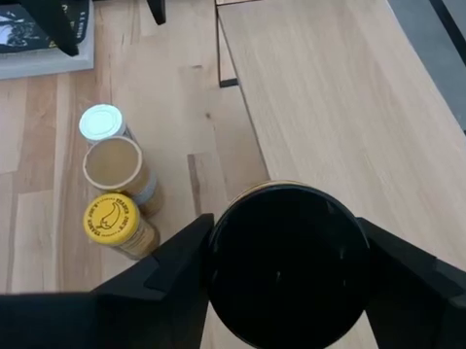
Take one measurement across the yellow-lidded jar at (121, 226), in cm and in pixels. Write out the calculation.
Physical size ≈ 4.3 cm
Edges: (100, 243), (139, 213)
Apparent size = √((139 - 100)² + (243 - 213)²) = 49 px
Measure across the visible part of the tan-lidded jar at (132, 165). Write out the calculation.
Physical size ≈ 4.7 cm
Edges: (116, 192), (141, 150)
Apparent size = √((141 - 116)² + (192 - 150)²) = 49 px
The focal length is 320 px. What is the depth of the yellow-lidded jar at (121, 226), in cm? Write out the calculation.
Depth = focal length × physical size / apparent size = 320 × 4.3 / 49 = 28.1 cm
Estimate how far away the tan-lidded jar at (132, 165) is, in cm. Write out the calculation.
Depth = focal length × physical size / apparent size = 320 × 4.7 / 49 = 30.7 cm
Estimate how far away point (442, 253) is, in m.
0.256
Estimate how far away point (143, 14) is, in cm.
54.0
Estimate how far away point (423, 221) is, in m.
0.266
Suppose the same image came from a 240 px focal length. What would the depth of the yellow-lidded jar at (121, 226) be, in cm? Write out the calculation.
Depth = focal length × physical size / apparent size = 240 × 4.3 / 49 = 21.1 cm
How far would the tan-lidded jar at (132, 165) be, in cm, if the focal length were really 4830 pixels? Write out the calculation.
Depth = focal length × physical size / apparent size = 4830 × 4.7 / 49 = 463.3 cm
